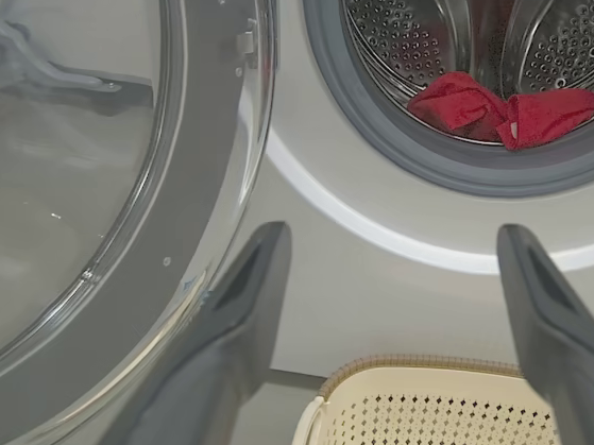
Query: Give me the direct distance from the spot at (414, 131) to the spot at (356, 63). Answer in centimeters. No need to be exact.
Result: 8 cm
Query: Give me the direct distance from the spot at (505, 424) to the spot at (462, 425). Answer in centimeters. No need to be exact.
Result: 4 cm
Query: Give me the direct distance from the spot at (305, 293) to the spot at (215, 204). Answer in centimeters. No need to be exact.
Result: 25 cm
Query: Range to the spot at (559, 38), in centimeters? No need to be exact.
Result: 60 cm
Query: In this picture, how far from the camera is the spot at (414, 131), in centimeters? No need to be exact.
Result: 44 cm
Query: Distance of the spot at (215, 204) from the lens, in centimeters? No need to be exact.
Result: 31 cm
Query: For this image, determine the depth of the spot at (505, 424). Answer in centimeters. No need to be exact.
Result: 49 cm
